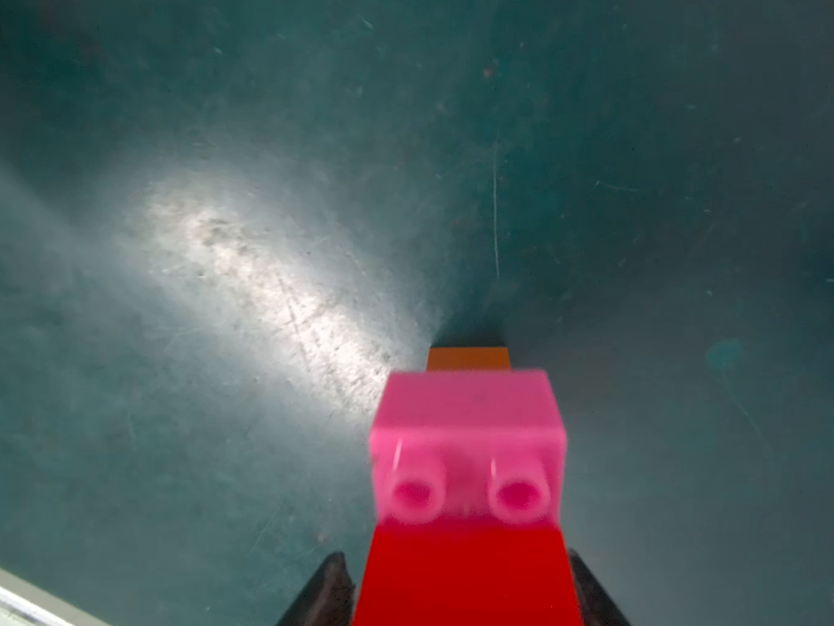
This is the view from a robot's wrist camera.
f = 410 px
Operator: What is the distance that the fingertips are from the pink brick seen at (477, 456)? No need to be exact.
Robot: Approximately 0.05 m.
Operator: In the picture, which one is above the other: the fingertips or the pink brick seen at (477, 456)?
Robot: The pink brick seen at (477, 456).
